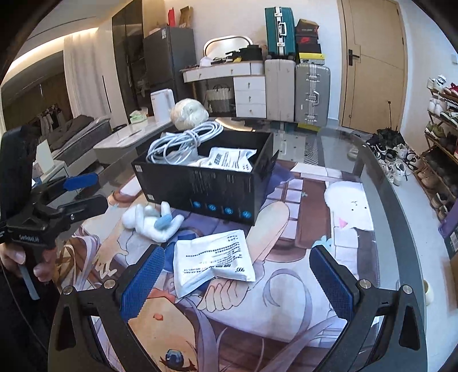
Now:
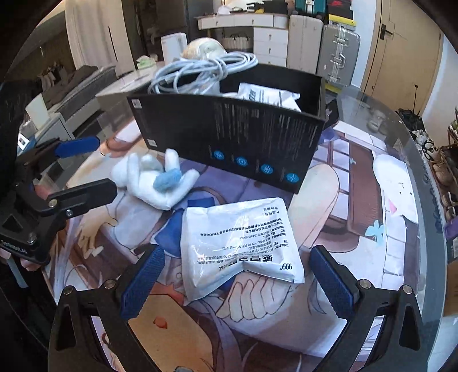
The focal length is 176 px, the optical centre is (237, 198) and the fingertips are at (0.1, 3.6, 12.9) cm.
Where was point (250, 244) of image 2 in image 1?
[218, 260]
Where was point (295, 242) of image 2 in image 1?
[250, 257]
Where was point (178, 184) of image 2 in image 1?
[170, 224]
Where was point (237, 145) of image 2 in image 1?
[206, 196]
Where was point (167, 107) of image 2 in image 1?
[160, 173]
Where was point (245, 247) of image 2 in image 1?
[215, 261]
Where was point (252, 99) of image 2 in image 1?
[216, 163]
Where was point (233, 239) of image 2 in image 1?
[207, 257]
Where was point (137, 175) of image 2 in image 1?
[142, 220]
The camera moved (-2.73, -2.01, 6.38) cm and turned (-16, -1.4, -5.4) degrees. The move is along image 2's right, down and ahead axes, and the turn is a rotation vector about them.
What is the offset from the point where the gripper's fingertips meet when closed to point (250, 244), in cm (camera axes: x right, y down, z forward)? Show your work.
In image 1: (218, 260)
Lens distortion: small
Corrected for the turn = (218, 260) rotated by (16, 1.4, 5.4) degrees = (220, 207)
Parallax in y = 207 - 244 = -37 px
Pixels from centre = 207 - 198 = 9 px
Depth = (focal length × move down - pixels from centre × move ahead) / parallax = (176 × (-2.01) - 9 × 6.38) / (-37) = (-353.76 - 57.42) / (-37) = -411.18 / (-37) = 11.1 cm
Right of the camera = (x - centre x) × depth / focal length = (250 - 237) × 11.1 / 176 = 0.8 cm
Down from the camera = (y - centre y) × depth / focal length = (244 - 198) × 11.1 / 176 = 2.9 cm
From the fingertips = (right, down, depth) - fingertips = (0.8, 2.9, 11.1) - (0.1, 3.6, 12.9) = (0.7, -0.7, -1.8) cm
Would closing now pinch that exact spot? maybe
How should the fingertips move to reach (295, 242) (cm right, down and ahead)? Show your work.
In image 1: (250, 257)
Lens distortion: too large to triangulate
Estimated depth ≈ 11.5 cm
Right of the camera ≈ 4.0 cm
Down from the camera ≈ 3.1 cm
From the fingertips = (right, down, depth) - fingertips = (4.0, 3.1, 11.5) - (0.1, 3.6, 12.9) = (3.9, -0.5, -1.4) cm
Would closing now pinch that exact spot? maybe
